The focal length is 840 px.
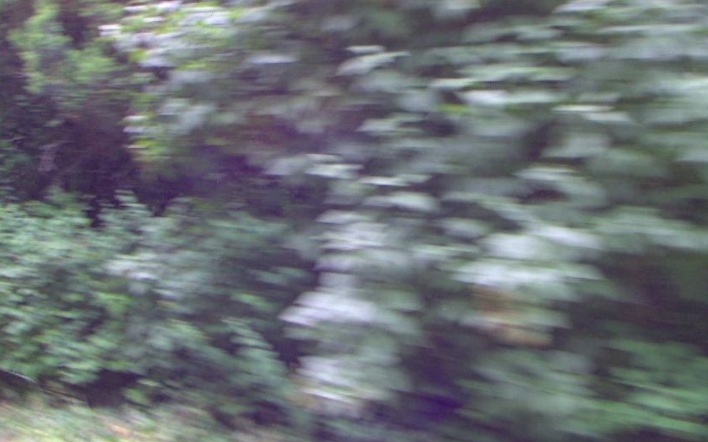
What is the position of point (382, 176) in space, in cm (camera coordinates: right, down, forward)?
(10, -15, 305)

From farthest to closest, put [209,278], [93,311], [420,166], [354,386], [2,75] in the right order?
[2,75]
[93,311]
[209,278]
[420,166]
[354,386]

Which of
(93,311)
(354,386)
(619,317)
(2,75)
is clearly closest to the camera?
(354,386)

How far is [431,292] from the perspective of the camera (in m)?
2.78

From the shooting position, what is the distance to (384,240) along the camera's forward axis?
2709 mm

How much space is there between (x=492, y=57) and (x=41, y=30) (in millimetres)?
2338

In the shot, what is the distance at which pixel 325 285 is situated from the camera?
337 centimetres

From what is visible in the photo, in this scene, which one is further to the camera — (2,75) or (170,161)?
(2,75)

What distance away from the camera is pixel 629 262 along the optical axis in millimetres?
2586

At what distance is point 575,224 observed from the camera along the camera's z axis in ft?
8.47

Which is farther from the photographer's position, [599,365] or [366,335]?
[599,365]

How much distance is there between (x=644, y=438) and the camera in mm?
2755

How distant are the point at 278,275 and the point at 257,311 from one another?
25 centimetres

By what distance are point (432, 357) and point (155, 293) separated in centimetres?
129

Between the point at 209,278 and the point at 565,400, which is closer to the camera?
the point at 565,400

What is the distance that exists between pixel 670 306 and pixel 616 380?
0.52 m

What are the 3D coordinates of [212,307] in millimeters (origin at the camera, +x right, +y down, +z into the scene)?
(-638, 378, 3731)

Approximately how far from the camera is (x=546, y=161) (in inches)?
115

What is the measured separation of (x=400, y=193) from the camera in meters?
2.77

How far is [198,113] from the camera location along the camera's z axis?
3.55 meters

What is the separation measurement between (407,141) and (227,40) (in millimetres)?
963

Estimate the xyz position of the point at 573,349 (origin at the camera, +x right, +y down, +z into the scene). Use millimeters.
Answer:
(748, 425, 2876)

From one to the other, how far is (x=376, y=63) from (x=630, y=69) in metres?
0.78
